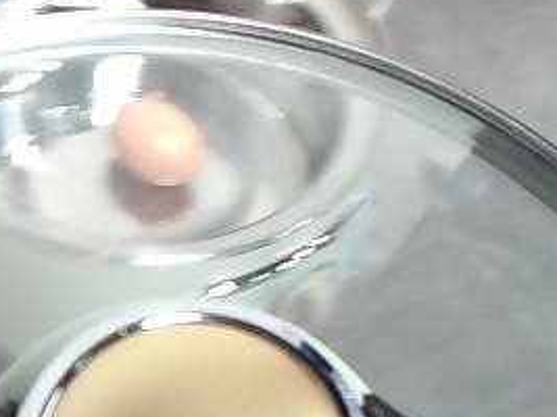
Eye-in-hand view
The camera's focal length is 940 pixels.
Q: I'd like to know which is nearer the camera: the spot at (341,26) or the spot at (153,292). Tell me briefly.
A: The spot at (153,292) is closer.
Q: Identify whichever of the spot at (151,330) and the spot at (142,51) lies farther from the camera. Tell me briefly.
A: That would be the spot at (142,51).
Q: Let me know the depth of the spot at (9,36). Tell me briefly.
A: It's about 205 mm away.
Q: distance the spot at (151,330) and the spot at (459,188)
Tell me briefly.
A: Roughly 110 mm.
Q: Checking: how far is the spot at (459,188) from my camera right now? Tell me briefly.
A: 210 mm or so.
